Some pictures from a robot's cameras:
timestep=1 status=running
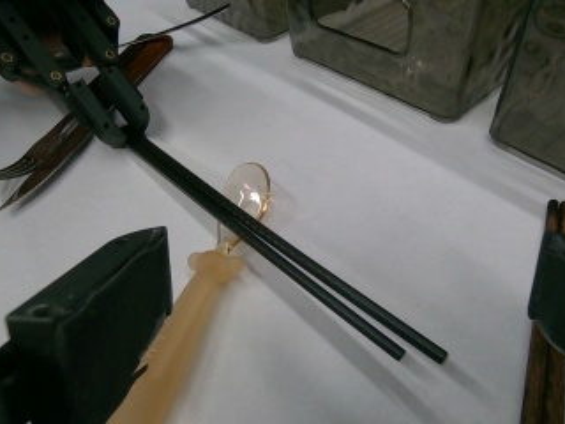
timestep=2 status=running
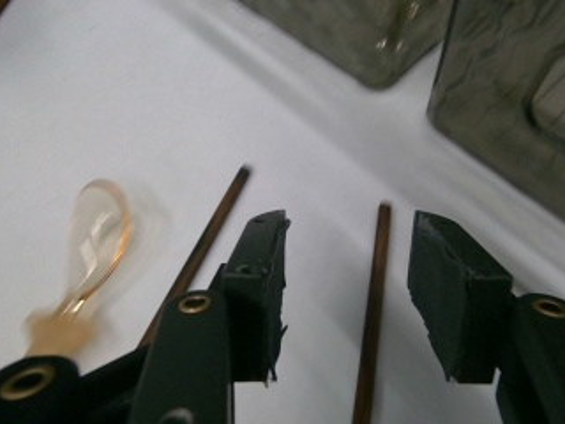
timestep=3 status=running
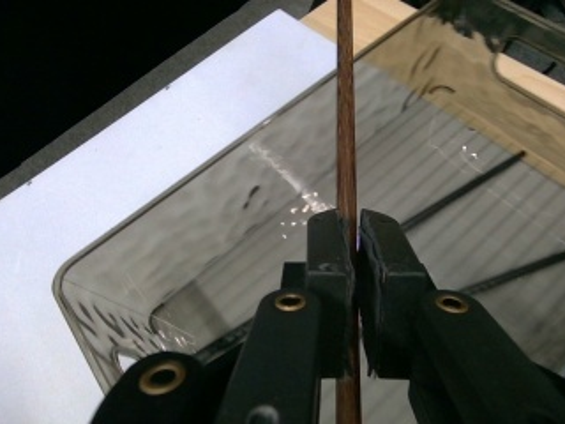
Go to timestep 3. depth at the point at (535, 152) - 23.0 cm.
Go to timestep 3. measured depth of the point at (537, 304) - 19.1 cm.
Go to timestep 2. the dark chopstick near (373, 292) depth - 13.0 cm.
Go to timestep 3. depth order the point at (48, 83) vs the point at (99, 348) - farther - The point at (48, 83).
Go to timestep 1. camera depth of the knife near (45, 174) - 23.9 cm.
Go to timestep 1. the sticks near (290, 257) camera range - 17.1 cm.
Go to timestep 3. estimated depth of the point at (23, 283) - 25.8 cm.
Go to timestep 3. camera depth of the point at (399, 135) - 25.8 cm.
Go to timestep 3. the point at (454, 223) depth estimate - 22.1 cm.
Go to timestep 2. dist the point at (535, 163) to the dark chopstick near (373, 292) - 6.8 cm.
